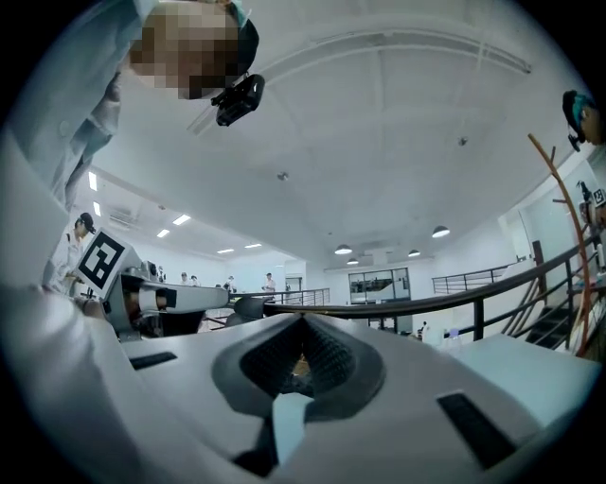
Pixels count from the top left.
Q: the depth at the surface at (376, 236)?
1) 5.7 m 2) 2.7 m
A: 1
Q: Please report the distance between the lens and the surface at (298, 182).
1) 3.2 m 2) 11.0 m 3) 6.0 m 4) 1.7 m
A: 1
Q: How far is the surface at (367, 197) to the surface at (376, 236)?
1) 4.7 m 2) 2.7 m
A: 2
Q: Range to the surface at (339, 129)?
1) 8.2 m 2) 2.1 m 3) 4.1 m
A: 2
Q: At what distance from the camera does the surface at (254, 123) appear?
1) 1.9 m 2) 0.9 m
A: 1
